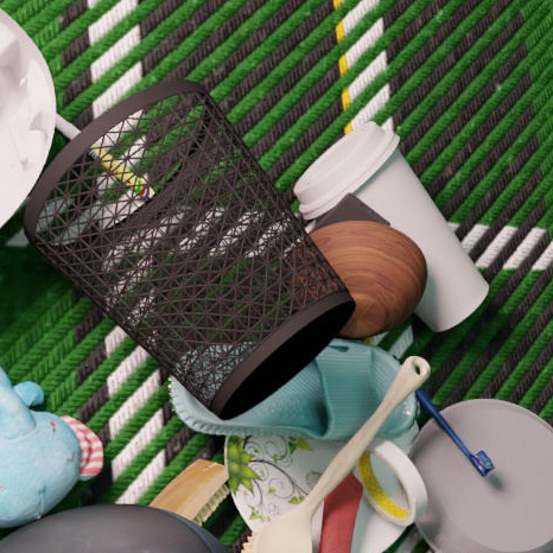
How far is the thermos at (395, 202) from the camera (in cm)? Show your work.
Opposite edges: (331, 145), (447, 330)
Actual span parallel to the image plane ≈ 23.9 cm
Span in pixels = √((447 − 331)² + (330 − 145)²) = 218 px
Focal length ≈ 1090 px
Distance = focal length × actual span ÷ span in pixels = 1090 × 23.9 ÷ 218 = 119.5 cm
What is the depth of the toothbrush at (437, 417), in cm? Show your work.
Opposite edges: (416, 388), (490, 473)
Actual span parallel to the image plane ≈ 11.9 cm
Span in pixels = √((490 − 416)² + (473 − 388)²) = 113 px
Distance = focal length × actual span ÷ span in pixels = 1090 × 11.9 ÷ 113 = 114.8 cm
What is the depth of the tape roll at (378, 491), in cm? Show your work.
Opposite edges: (370, 448), (413, 522)
Actual span parallel to the image plane ≈ 8.7 cm
Span in pixels = √((413 − 370)² + (522 − 448)²) = 86 px
Distance = focal length × actual span ÷ span in pixels = 1090 × 8.7 ÷ 86 = 110.3 cm
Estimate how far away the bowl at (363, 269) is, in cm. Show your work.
Opposite edges: (347, 220), (379, 335)
Actual span parallel to the image plane ≈ 12.3 cm
Span in pixels = √((379 − 347)² + (335 − 220)²) = 119 px
Distance = focal length × actual span ÷ span in pixels = 1090 × 12.3 ÷ 119 = 112.7 cm
